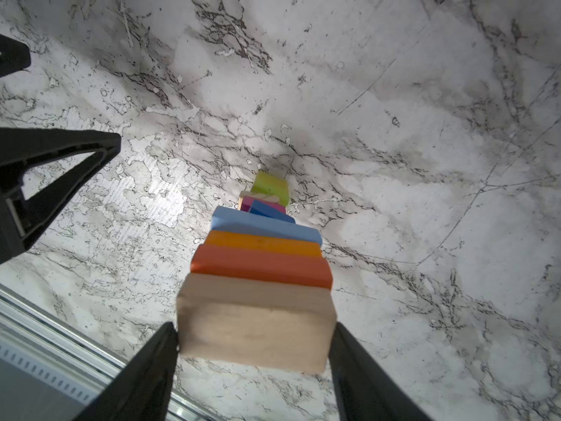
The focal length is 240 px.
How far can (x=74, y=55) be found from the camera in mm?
176

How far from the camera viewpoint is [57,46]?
0.17 metres

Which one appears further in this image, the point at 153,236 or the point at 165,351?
the point at 153,236

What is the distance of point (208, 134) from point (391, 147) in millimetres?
161

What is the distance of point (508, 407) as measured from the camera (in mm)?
343

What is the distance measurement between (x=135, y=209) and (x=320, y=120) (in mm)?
200

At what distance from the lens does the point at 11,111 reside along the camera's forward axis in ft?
0.62

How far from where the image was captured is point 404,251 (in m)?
0.25

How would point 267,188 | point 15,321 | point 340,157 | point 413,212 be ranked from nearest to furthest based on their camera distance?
point 267,188 → point 340,157 → point 413,212 → point 15,321

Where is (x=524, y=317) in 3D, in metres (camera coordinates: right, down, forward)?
(0.258, 0.107, 0.288)

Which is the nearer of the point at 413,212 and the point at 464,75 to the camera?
the point at 464,75

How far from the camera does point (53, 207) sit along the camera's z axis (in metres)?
0.12

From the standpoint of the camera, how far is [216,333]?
0.09 m

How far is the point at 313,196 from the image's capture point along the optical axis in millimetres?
229

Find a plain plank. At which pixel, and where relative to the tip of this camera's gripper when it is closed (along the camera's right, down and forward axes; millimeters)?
[255,306], offset (3, -15, -10)

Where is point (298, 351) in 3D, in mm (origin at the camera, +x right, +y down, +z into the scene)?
(6, 49, 91)

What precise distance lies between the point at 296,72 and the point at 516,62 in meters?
0.16

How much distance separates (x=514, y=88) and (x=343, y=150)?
132 millimetres
